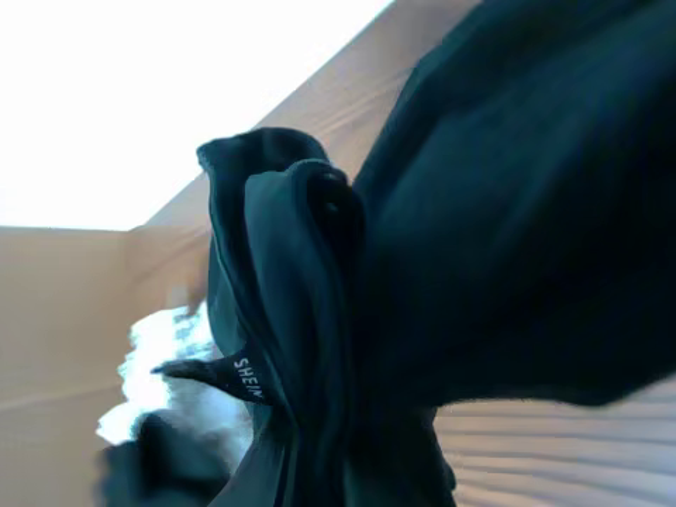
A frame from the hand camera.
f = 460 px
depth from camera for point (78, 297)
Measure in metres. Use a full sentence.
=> Judging by eye, point (78, 297) is 0.563 m from the camera.
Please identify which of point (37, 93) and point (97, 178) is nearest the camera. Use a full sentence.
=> Of point (37, 93) and point (97, 178), the shallower in depth is point (37, 93).
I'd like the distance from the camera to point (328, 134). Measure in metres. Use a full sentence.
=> Looking through the camera, point (328, 134) is about 0.387 m away.
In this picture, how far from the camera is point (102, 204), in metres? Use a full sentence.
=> The depth of point (102, 204) is 0.565 m.
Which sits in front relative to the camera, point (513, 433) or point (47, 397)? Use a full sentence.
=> The nearer to the camera, of point (513, 433) and point (47, 397), is point (513, 433).
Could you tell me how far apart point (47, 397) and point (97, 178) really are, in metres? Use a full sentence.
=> Point (97, 178) lies at a distance from point (47, 397) of about 0.261 m.
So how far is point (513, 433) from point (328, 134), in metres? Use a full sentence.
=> The real-world distance between point (513, 433) and point (328, 134) is approximately 0.260 m.
